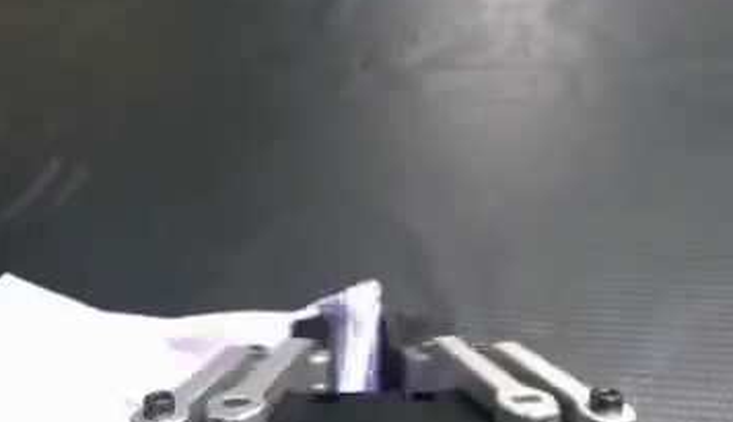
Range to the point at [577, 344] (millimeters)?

227 mm

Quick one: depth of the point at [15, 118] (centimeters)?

34.7 cm

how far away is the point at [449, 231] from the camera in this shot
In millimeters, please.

267 mm

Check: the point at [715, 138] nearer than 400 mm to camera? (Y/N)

Y

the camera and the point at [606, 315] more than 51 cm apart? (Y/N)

N

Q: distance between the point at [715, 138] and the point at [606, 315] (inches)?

4.7 in

